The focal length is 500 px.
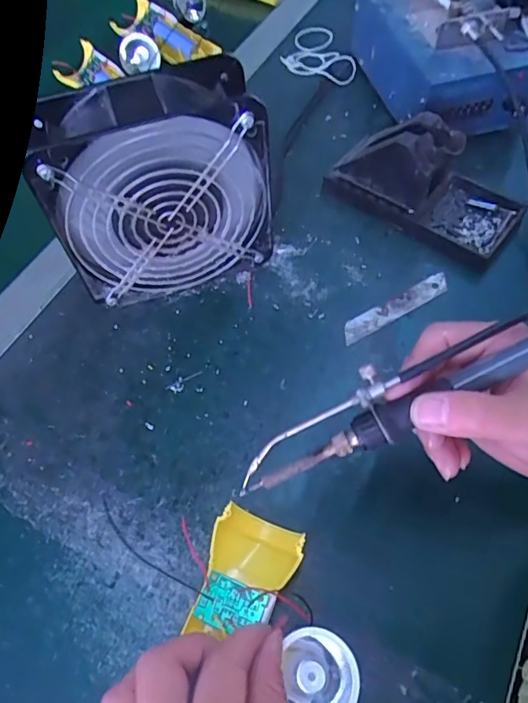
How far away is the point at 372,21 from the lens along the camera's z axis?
0.502 m

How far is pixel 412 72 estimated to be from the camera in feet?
1.473

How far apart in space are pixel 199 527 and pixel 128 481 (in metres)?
0.058

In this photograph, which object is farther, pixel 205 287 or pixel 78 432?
pixel 205 287

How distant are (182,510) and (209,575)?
55 millimetres

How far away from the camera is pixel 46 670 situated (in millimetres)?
278

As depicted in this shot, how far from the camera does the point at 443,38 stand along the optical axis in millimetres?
437

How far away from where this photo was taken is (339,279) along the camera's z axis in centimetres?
41.3

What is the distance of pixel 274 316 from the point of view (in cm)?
39.8

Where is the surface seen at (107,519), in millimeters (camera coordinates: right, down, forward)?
(-101, 108, 320)

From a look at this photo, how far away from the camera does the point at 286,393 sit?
0.365m

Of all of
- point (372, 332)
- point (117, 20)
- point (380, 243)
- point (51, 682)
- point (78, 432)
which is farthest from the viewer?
point (117, 20)

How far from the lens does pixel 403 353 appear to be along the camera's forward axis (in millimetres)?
381

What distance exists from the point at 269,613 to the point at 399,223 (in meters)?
0.318

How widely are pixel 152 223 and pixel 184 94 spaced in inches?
3.20

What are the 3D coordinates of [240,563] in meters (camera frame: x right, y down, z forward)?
(-0.014, 0.130, 0.307)

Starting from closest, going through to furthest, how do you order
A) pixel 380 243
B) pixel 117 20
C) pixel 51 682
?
pixel 51 682 < pixel 380 243 < pixel 117 20

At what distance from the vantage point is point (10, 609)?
29.5 cm

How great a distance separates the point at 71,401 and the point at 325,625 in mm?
227

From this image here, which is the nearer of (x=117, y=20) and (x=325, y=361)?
(x=325, y=361)

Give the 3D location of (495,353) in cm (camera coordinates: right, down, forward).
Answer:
(11.4, 0.1, 25.0)

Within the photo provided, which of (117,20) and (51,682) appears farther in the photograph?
(117,20)

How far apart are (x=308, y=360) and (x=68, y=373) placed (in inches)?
7.10
